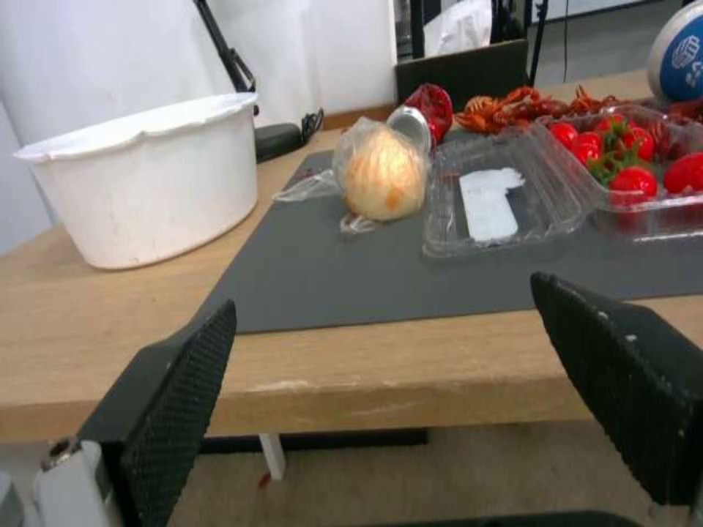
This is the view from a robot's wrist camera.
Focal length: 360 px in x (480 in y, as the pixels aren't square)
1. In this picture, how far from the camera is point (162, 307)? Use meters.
0.272
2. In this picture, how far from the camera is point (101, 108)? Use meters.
0.805
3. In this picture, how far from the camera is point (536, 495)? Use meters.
0.908
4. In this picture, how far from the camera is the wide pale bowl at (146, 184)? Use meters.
0.300
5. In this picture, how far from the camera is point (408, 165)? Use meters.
0.307
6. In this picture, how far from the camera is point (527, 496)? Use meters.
0.912
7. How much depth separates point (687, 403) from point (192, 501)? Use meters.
1.014
